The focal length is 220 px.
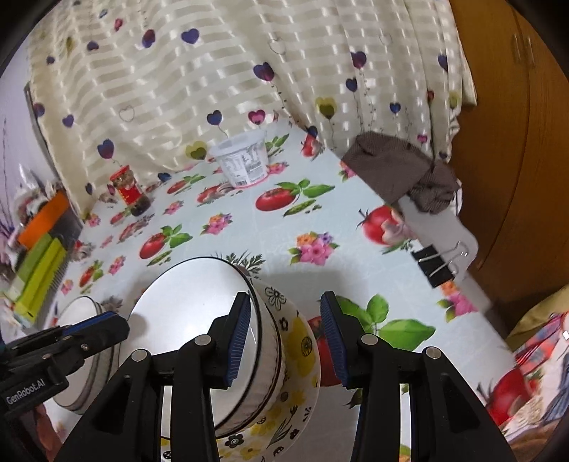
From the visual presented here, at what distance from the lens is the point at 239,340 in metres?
0.084

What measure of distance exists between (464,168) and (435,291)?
0.781m

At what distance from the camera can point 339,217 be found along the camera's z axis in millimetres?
285

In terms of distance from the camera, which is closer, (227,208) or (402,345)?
(402,345)

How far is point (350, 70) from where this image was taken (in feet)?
1.508

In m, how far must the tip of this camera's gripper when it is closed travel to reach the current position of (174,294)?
0.082

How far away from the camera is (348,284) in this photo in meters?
0.211

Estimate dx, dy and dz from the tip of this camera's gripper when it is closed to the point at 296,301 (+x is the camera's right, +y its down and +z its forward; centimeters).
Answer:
(1.2, 2.4, 8.3)

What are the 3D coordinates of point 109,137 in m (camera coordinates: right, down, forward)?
(-0.520, -0.312, 0.439)

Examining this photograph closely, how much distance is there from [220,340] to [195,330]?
0.082 meters

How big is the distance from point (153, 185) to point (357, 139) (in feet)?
2.258

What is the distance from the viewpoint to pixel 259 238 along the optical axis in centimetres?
29.5

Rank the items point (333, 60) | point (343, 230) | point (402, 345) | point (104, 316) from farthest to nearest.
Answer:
point (333, 60)
point (343, 230)
point (402, 345)
point (104, 316)

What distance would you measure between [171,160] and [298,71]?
45.5cm

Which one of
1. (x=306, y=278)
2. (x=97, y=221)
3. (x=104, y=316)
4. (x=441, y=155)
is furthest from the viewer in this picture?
(x=441, y=155)

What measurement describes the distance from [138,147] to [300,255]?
1.971ft

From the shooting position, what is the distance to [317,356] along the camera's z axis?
12.4 cm

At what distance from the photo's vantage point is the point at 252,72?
0.479 meters

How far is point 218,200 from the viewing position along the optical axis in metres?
0.410

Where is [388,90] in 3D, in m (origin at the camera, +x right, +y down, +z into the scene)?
(0.359, -0.516, 0.553)

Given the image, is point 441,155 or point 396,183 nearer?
point 396,183

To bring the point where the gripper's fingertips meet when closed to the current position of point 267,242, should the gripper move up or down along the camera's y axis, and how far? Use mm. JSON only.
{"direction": "up", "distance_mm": 35}

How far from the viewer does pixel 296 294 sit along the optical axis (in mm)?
219

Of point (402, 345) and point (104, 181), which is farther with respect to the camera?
point (104, 181)

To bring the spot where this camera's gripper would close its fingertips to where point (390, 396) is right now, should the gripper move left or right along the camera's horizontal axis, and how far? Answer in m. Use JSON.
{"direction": "right", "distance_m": 0.027}

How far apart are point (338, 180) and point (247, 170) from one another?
166 millimetres

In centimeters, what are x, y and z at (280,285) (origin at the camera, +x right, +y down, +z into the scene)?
(-0.4, 4.7, 23.3)
